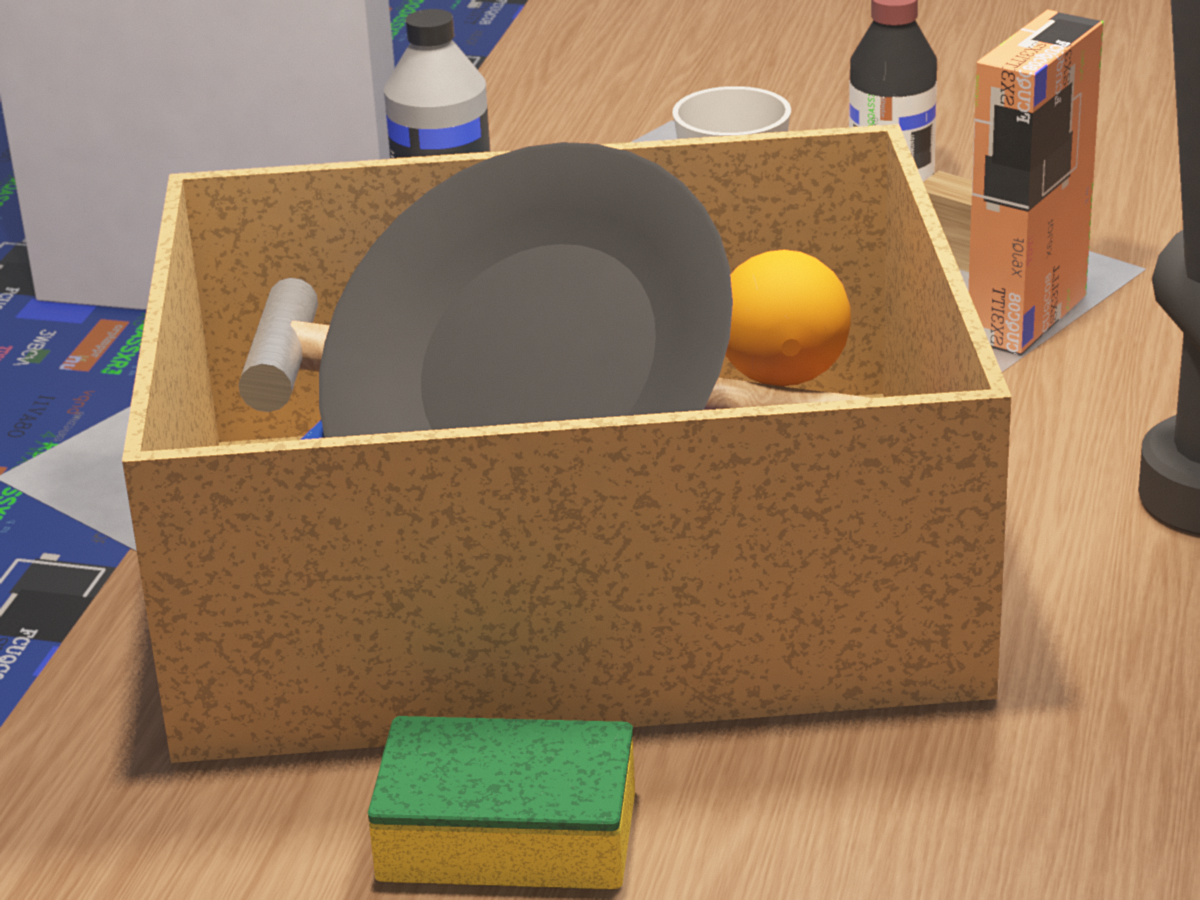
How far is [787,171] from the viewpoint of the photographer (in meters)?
1.423

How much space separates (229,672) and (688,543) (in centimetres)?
22.4

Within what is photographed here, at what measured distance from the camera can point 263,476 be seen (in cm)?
115.9

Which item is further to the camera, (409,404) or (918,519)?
(409,404)

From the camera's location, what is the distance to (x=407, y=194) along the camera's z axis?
141.3cm

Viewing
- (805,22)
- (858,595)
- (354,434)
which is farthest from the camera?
(805,22)

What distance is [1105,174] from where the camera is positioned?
68.75 inches

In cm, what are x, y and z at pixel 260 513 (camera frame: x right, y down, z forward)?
(-15.4, 2.9, 116.9)

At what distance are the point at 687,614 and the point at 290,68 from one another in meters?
1.626

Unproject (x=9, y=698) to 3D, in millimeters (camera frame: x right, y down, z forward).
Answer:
(-530, 223, 2315)

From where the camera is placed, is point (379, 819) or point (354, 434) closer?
point (379, 819)

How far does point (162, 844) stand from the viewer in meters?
1.188

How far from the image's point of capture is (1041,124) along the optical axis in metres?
1.470

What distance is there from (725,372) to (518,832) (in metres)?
0.425

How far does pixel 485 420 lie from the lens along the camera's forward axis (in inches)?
50.92

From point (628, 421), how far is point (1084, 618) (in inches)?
11.54

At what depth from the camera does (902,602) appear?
1.220 meters
